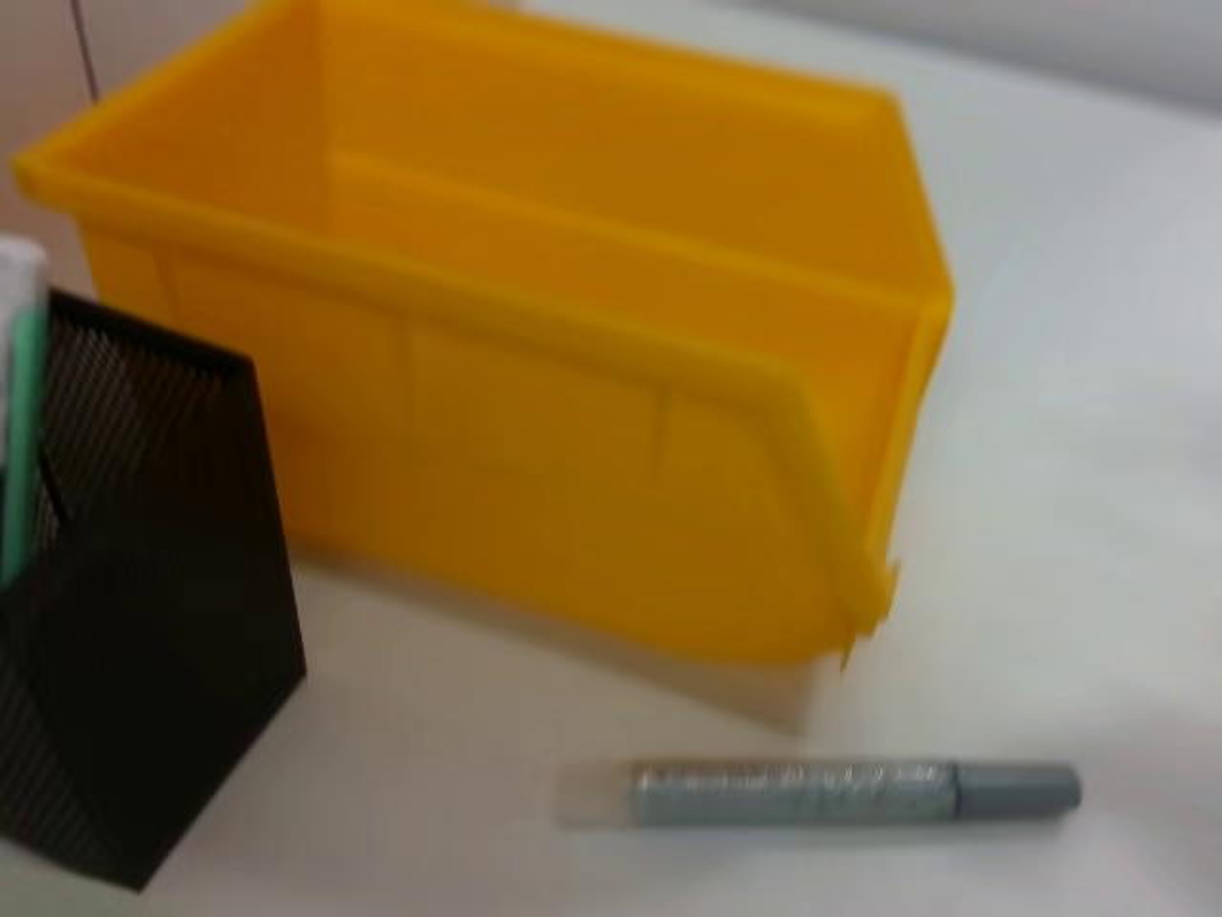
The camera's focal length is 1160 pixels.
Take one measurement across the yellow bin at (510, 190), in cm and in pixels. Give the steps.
Physical span ≈ 21.9 cm
Opposite edges: (79, 222), (917, 403)
Span in the image = √((917 − 79)² + (403 − 222)²) = 857 px
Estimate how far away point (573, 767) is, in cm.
30.0
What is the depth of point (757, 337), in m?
0.381
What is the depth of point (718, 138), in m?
0.346
